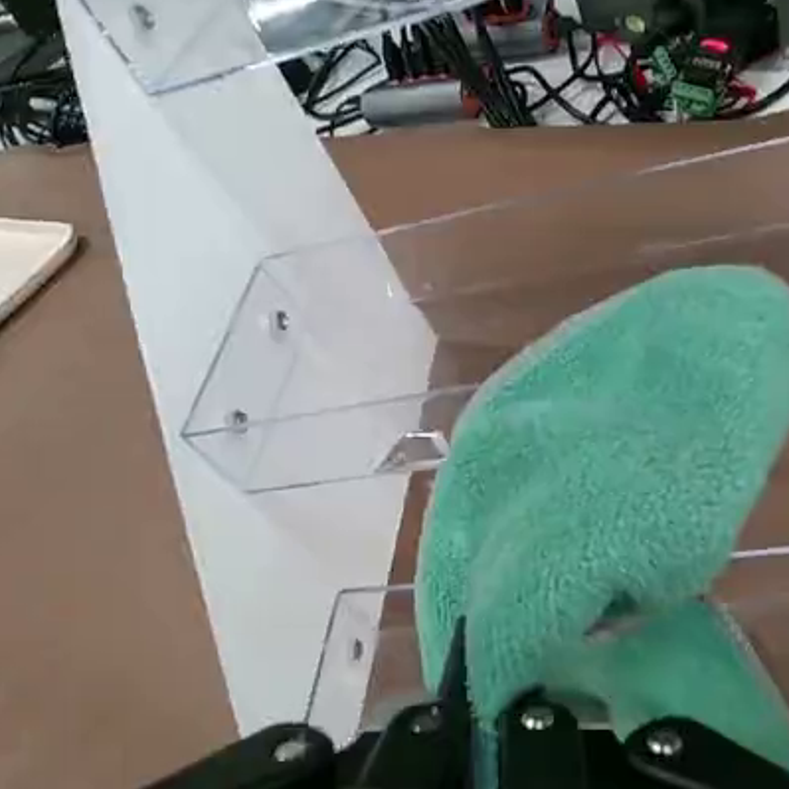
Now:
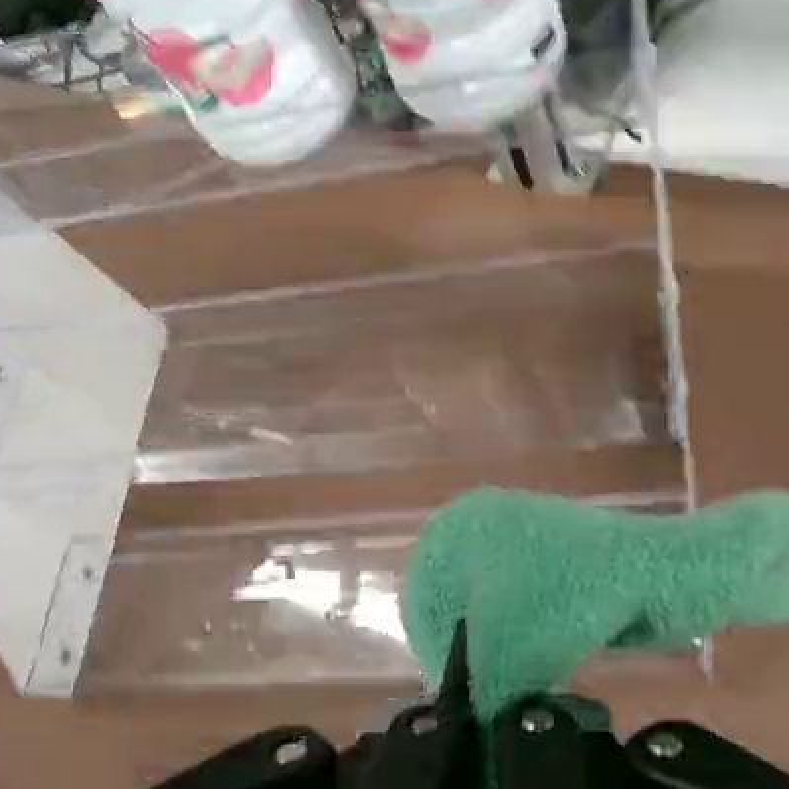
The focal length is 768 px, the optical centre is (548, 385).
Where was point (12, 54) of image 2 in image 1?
hidden
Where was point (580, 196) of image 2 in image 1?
out of view
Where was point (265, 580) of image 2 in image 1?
hidden
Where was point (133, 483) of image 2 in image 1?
[404, 527]
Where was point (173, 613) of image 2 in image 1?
hidden
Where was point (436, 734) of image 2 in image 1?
on the gripper
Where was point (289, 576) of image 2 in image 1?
hidden
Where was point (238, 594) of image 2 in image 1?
hidden
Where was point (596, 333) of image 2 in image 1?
out of view
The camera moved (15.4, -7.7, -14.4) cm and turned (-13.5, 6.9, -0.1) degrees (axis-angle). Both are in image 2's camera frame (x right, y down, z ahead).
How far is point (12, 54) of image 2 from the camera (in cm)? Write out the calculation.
Match in image 1: hidden, so can't triangulate
Depth by eye ≈ 72.4 cm
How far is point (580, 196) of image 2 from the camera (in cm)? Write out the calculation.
Match in image 1: out of view, so can't triangulate
Depth by eye ≈ 49.2 cm
